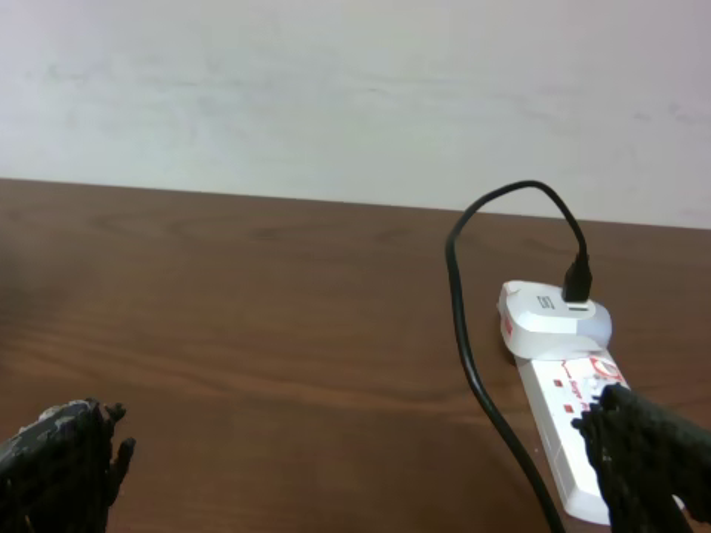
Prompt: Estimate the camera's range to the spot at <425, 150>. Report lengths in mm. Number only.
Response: 588

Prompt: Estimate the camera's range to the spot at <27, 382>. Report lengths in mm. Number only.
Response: 327

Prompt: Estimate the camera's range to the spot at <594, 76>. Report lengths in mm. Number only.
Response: 533

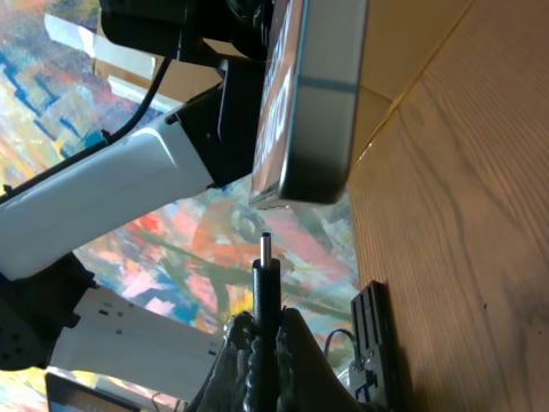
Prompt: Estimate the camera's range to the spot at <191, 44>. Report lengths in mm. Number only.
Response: 226

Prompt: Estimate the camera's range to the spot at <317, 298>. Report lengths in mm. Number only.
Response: 1164

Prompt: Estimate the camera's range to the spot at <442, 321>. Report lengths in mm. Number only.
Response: 421

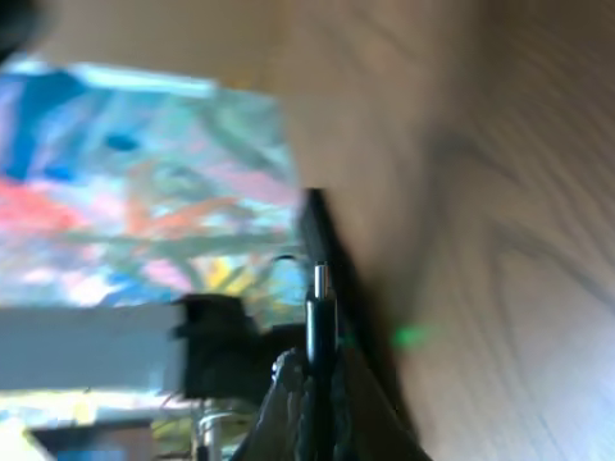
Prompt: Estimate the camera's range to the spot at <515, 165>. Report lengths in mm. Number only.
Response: 228

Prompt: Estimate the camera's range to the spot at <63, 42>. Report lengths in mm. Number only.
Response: 672

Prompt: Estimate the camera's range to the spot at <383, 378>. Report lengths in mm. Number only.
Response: 363

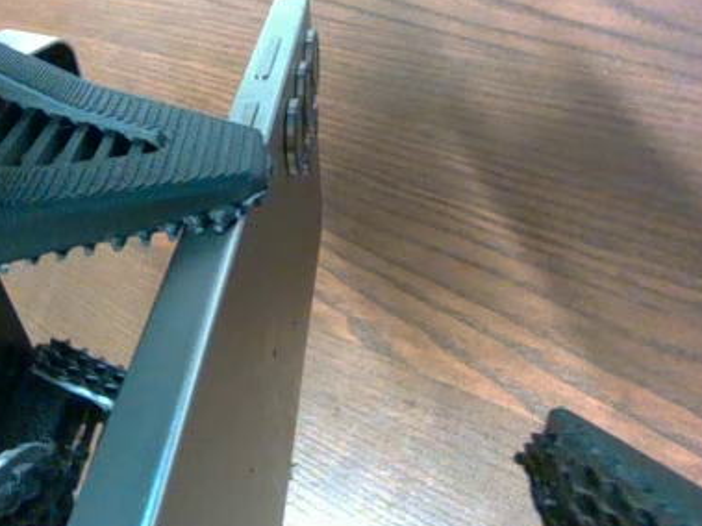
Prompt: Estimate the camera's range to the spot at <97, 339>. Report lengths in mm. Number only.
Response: 362

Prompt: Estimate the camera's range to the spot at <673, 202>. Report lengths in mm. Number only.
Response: 304

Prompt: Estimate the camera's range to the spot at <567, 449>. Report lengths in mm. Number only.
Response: 88

